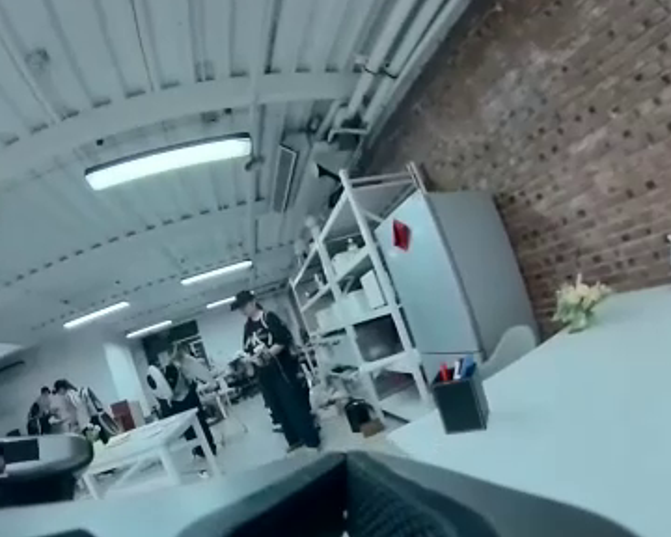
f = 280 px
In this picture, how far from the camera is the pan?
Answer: Not visible
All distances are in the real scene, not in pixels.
The point at column 444, row 219 and the point at column 172, row 332: distance?
Answer: 493 cm
What's farther from the viewpoint: the point at column 427, row 150 or the point at column 144, row 239?
Answer: The point at column 144, row 239
What's the range from the camera to the holder?
Answer: 50 cm
